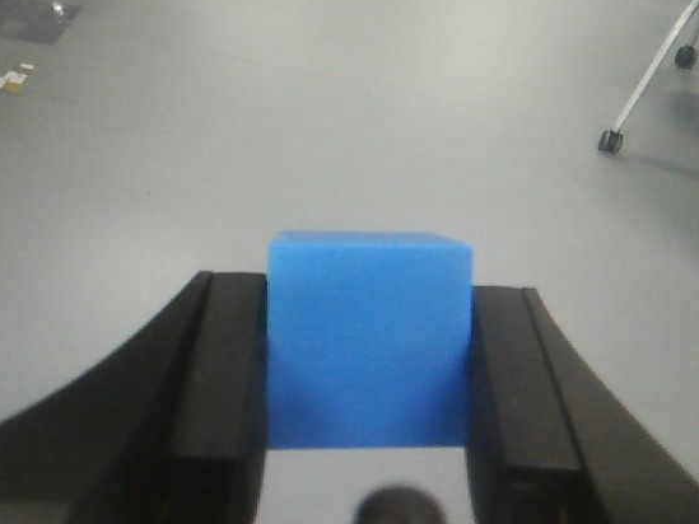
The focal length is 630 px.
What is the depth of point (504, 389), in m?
0.101
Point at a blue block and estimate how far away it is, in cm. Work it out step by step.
Position in the image: (371, 308)
Opposite edges: (269, 339), (468, 342)
Span in pixels = sqrt((468 - 269)^2 + (342 - 339)^2) = 199 px
True span: about 3.9 cm
Depth = focal length * true span / span in pixels = 630 * 3.9 / 199 = 12.3 cm
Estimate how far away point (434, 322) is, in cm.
12.2
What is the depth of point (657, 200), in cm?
144.3
